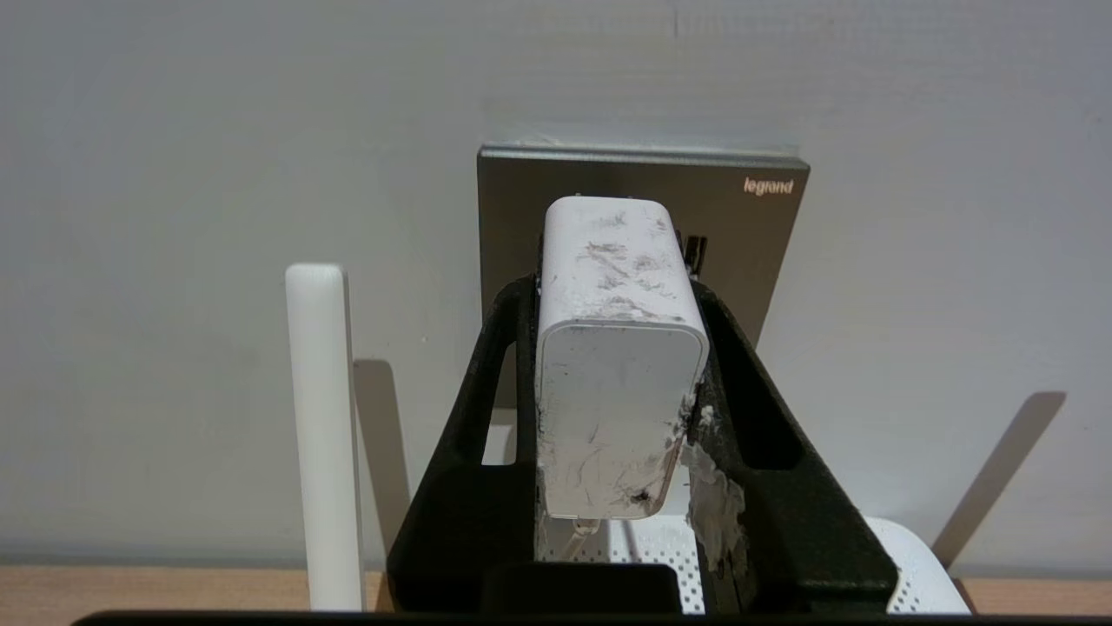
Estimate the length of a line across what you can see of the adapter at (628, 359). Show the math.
Physical size ≈ 3.1 cm
Edge pixels: (536, 355), (706, 364)
Size in pixels = sqrt((706 - 536)^2 + (364 - 355)^2) = 170 px
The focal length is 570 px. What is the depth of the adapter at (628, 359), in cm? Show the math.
Distance = focal length * physical size / size in pixels = 570 * 3.1 / 170 = 10.4 cm
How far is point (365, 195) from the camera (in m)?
0.159
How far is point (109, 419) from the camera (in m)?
0.200
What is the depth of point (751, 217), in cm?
15.8
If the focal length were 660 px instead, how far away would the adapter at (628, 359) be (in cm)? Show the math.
Distance = focal length * physical size / size in pixels = 660 * 3.1 / 170 = 12.0 cm
